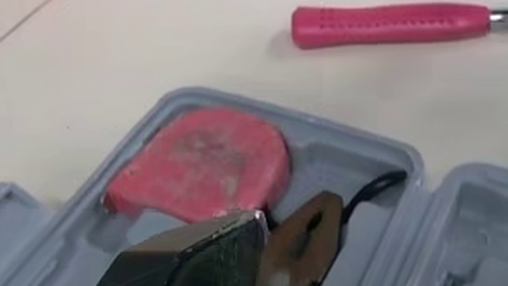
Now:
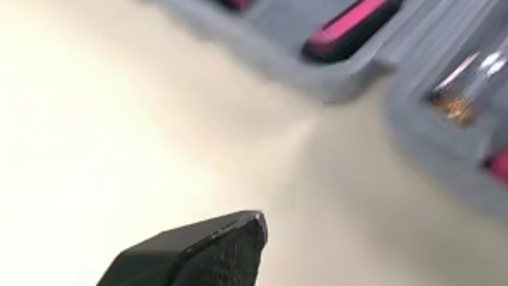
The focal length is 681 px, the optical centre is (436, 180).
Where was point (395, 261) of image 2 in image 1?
out of view
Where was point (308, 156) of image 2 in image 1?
out of view
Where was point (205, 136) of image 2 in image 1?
out of view
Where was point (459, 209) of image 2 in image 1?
out of view
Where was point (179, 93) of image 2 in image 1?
out of view
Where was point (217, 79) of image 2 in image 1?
out of view
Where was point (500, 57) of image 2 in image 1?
out of view
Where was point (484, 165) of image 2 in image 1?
out of view
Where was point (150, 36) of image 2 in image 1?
out of view
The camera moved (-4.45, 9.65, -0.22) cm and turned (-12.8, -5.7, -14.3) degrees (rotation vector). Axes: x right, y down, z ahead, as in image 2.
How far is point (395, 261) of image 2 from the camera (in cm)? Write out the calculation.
In image 1: out of view, so can't triangulate
Estimated depth ≈ 18.5 cm
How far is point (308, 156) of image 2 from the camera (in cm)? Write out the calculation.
In image 1: out of view, so can't triangulate
Estimated depth ≈ 19.6 cm
